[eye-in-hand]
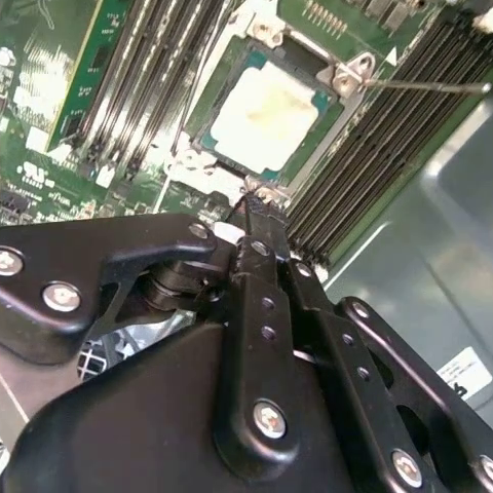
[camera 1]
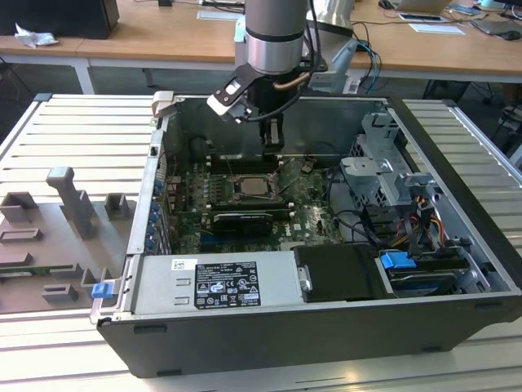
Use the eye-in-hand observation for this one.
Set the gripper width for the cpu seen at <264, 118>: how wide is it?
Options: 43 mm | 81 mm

43 mm

